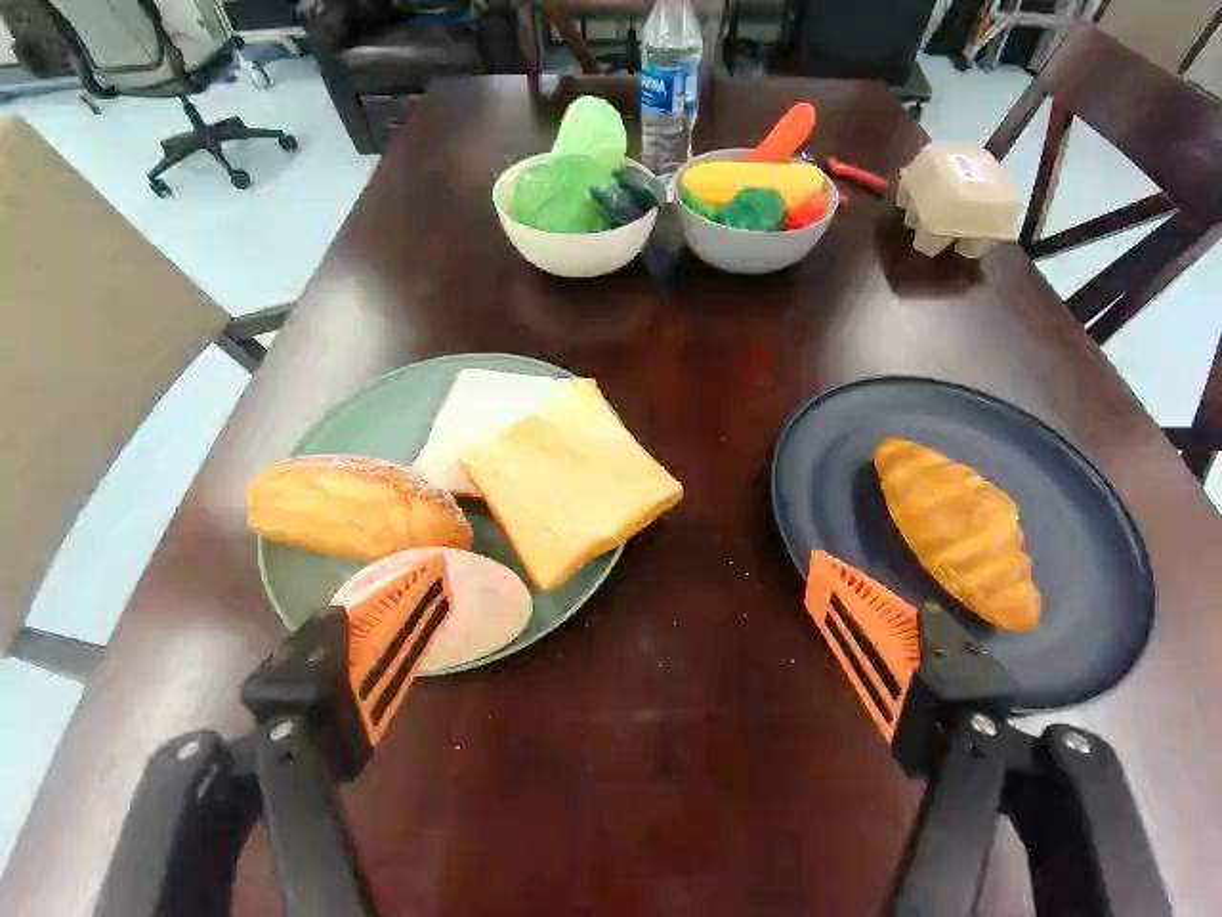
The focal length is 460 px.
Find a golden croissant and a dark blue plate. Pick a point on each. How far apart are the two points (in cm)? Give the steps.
Golden croissant: at (957, 530), depth ≈ 28.6 cm
Dark blue plate: at (820, 465), depth ≈ 35.1 cm
Difference in the image plane ≈ 7.4 cm
Depth difference = 35.1 − 28.6 = 6.5 cm
Straight-line distance = √(difference in the image plane² + depth difference²) = √(7.4² + 6.5²) = 9.8 cm
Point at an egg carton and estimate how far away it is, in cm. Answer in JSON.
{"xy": [957, 197], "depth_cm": 45.9}
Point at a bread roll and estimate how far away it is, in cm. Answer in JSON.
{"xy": [358, 507], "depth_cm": 26.8}
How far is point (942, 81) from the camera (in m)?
2.863
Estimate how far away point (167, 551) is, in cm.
31.0
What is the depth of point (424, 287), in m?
0.467
